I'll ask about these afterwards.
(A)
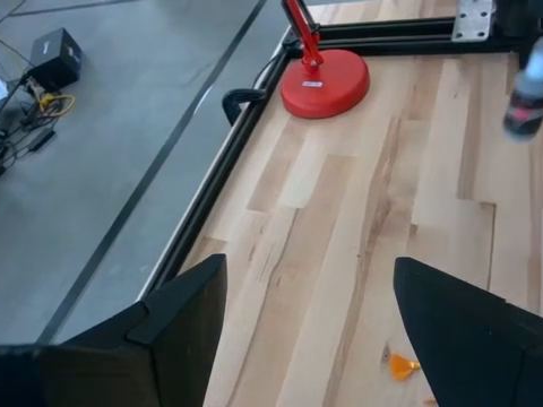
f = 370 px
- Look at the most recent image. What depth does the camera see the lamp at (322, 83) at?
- about 0.58 m
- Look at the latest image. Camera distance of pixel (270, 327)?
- about 0.41 m
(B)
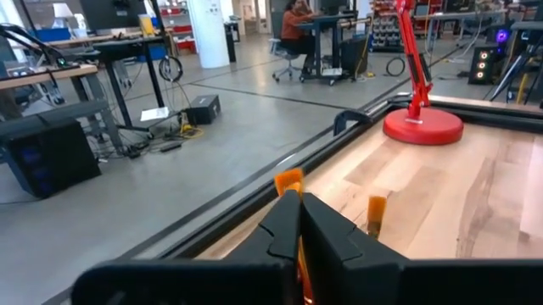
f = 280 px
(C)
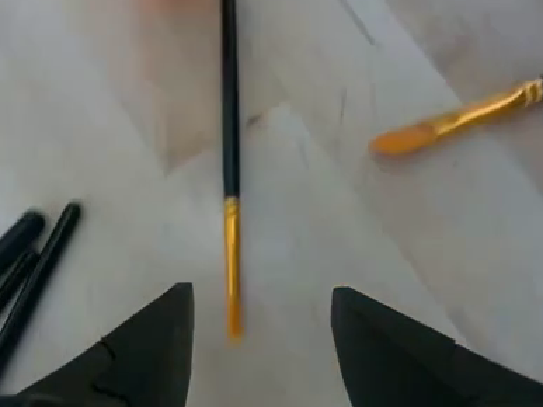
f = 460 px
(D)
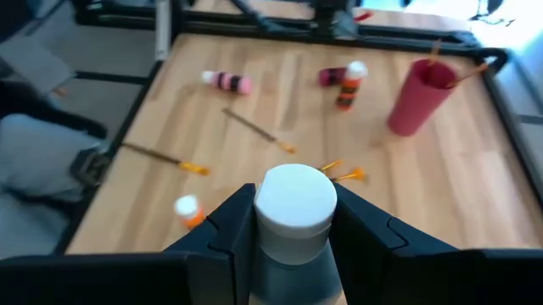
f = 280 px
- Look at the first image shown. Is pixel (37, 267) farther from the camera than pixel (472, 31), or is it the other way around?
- pixel (37, 267)
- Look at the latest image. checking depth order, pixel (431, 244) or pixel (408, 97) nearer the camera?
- pixel (431, 244)
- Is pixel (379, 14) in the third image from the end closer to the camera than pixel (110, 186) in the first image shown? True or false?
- false
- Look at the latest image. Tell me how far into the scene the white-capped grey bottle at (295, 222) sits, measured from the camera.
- about 0.08 m
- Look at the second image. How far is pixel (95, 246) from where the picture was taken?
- about 1.58 m
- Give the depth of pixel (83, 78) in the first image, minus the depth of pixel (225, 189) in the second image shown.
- 0.85 m
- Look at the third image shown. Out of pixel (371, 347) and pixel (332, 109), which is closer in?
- pixel (371, 347)
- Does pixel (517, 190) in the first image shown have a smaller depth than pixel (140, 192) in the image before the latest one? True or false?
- false
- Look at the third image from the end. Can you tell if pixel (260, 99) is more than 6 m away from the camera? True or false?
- false
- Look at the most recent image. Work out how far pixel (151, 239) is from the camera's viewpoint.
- about 0.41 m
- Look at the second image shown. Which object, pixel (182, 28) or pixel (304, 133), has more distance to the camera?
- pixel (182, 28)
